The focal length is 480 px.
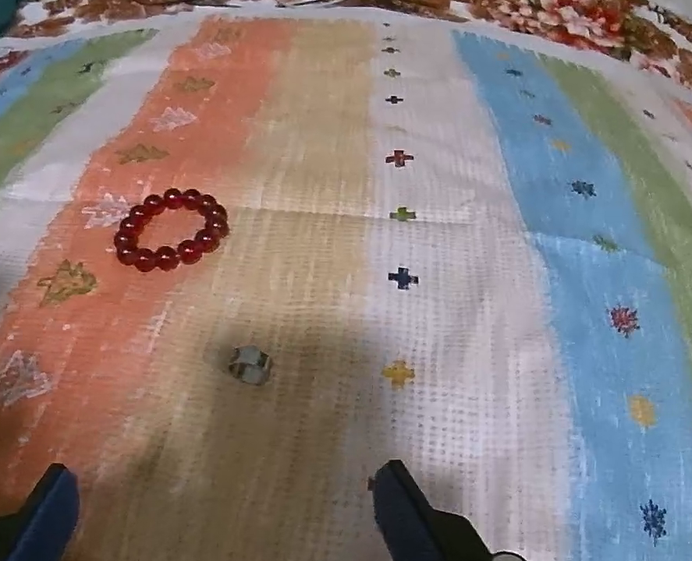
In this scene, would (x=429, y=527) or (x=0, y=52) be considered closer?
(x=429, y=527)

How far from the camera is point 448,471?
0.617 ft

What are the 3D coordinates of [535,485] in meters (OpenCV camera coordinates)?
(0.087, 0.083, 0.185)

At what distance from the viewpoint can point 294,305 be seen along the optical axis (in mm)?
244

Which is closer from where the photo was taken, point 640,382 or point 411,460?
point 411,460

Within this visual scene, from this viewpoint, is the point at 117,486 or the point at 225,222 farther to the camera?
the point at 225,222

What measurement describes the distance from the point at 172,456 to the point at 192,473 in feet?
0.040

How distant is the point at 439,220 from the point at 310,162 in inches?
4.01

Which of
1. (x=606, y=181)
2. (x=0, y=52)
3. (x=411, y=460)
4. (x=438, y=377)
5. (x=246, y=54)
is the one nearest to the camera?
(x=411, y=460)

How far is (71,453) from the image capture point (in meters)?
0.177

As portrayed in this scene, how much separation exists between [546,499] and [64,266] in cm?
29.0

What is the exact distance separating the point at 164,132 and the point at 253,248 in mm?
167

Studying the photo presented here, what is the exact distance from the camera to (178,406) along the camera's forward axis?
19.9 cm

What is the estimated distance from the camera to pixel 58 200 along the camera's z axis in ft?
0.988

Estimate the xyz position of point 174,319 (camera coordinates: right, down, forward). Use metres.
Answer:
(-0.087, 0.019, 0.234)

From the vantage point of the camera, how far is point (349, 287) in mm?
253

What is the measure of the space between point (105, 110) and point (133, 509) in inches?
14.83

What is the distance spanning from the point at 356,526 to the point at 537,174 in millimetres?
288

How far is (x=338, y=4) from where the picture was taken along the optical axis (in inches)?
24.09

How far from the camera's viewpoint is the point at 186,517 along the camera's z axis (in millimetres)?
164

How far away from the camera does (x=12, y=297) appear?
23.7cm

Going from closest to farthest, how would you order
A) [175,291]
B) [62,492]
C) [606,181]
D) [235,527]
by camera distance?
[62,492], [235,527], [175,291], [606,181]

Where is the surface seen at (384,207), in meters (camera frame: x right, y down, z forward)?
(0.025, -0.046, 0.303)
